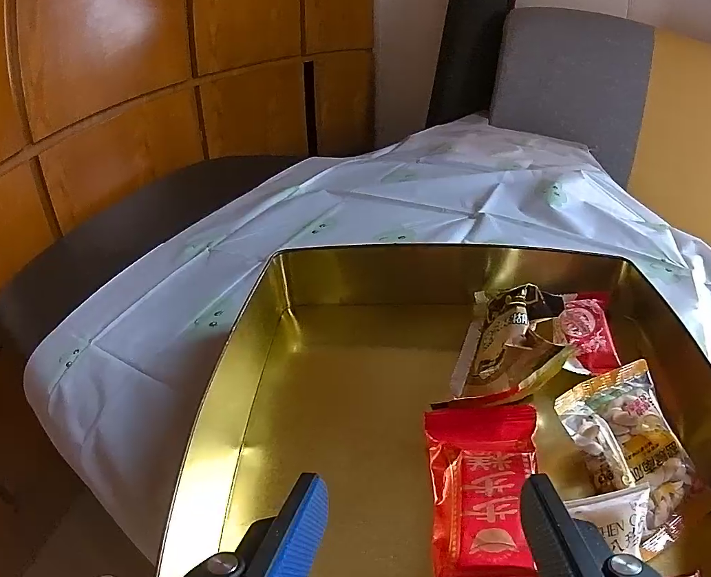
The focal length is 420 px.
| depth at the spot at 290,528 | 8.4 centimetres |
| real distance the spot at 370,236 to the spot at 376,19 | 122.3 centimetres |
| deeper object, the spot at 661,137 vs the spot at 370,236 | The spot at 661,137 |
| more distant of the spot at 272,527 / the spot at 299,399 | The spot at 299,399 |
